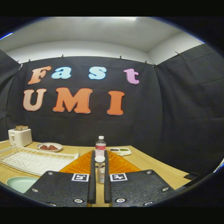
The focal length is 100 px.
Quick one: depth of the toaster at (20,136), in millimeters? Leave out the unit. 467
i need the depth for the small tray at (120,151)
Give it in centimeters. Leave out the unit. 70.5
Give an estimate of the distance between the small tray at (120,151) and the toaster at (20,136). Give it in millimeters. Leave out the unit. 744
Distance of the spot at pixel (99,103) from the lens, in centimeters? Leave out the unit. 89.9
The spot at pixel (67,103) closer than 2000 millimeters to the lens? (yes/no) yes
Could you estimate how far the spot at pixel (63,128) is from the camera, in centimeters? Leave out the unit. 80.0
